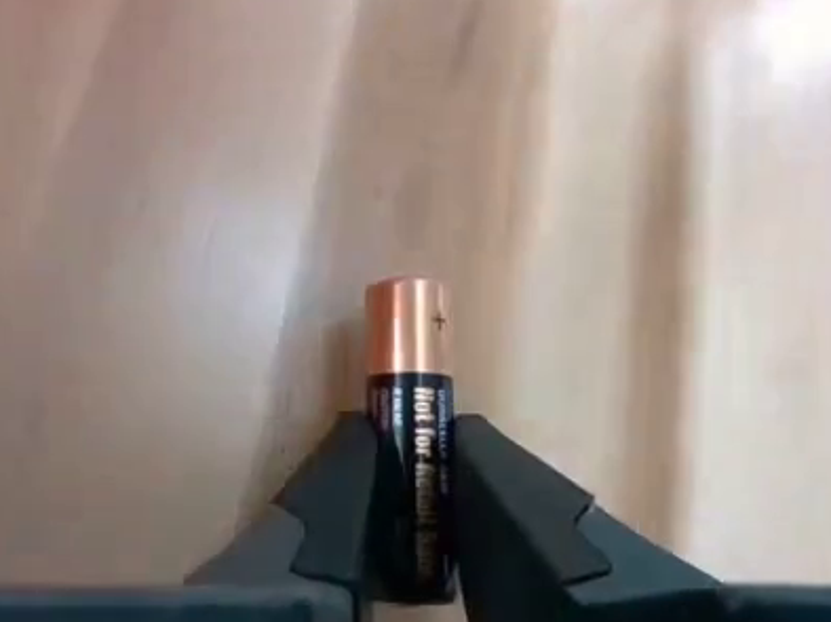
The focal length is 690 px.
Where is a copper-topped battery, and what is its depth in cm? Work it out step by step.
Location: (406, 298)
Edge pixels: (407, 277), (407, 372)
Size in pixels = 372 - 277 = 95 px
True size: about 1.4 cm
Depth = focal length * true size / size in pixels = 690 * 1.4 / 95 = 10.2 cm
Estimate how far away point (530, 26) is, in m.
0.150
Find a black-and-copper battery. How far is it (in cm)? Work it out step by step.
Location: (410, 393)
Edge pixels: (407, 277), (415, 601)
Size in pixels = sqrt((415 - 407)^2 + (601 - 277)^2) = 324 px
True size: about 4.5 cm
Depth = focal length * true size / size in pixels = 690 * 4.5 / 324 = 9.6 cm
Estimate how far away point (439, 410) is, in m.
0.097
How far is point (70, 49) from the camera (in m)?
0.114
